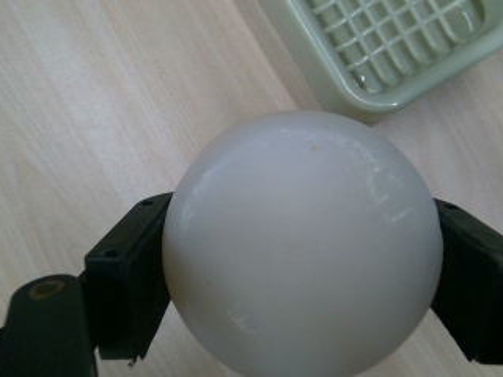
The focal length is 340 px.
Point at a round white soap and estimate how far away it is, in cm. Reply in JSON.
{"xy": [302, 250], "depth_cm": 7.1}
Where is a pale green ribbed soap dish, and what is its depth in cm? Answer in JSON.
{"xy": [378, 51], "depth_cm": 15.0}
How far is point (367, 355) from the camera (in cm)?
7.5
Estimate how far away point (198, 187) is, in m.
0.07
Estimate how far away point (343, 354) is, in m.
0.07
